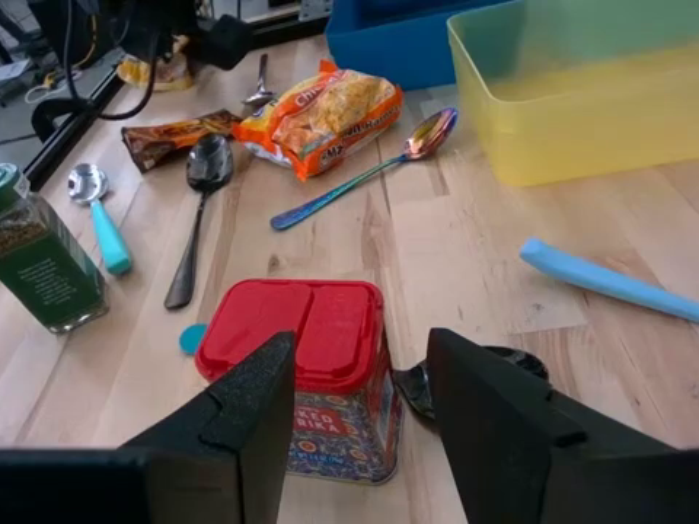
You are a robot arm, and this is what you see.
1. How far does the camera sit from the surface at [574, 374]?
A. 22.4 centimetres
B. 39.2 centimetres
A
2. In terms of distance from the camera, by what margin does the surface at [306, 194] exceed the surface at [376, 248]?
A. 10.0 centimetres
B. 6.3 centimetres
B
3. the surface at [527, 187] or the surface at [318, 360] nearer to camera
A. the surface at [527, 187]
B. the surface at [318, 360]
B
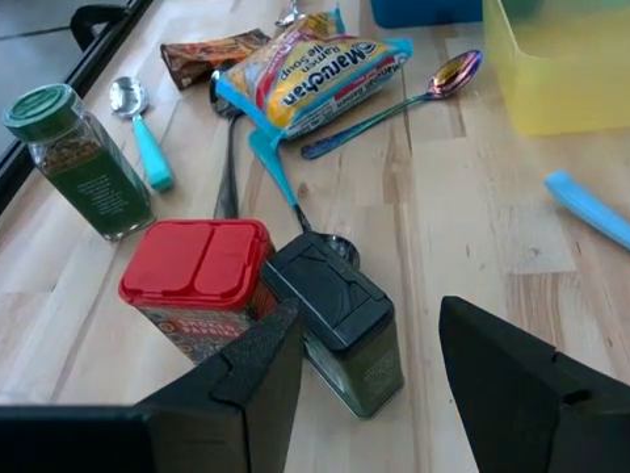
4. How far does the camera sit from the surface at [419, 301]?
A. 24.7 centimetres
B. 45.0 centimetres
A
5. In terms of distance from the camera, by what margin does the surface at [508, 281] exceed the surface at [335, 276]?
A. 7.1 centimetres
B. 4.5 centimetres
A
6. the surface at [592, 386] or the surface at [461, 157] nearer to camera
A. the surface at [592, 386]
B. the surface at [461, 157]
A
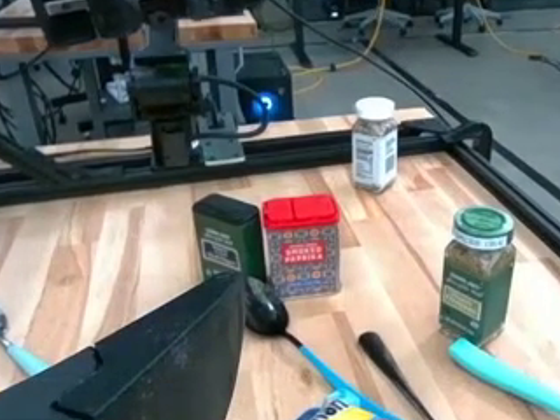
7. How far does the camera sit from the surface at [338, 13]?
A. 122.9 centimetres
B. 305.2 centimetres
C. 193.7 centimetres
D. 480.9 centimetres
D
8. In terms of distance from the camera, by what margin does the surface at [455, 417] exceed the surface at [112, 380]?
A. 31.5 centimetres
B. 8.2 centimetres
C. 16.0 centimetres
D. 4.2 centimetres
A
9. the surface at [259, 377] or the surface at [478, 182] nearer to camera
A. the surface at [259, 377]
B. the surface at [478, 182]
A
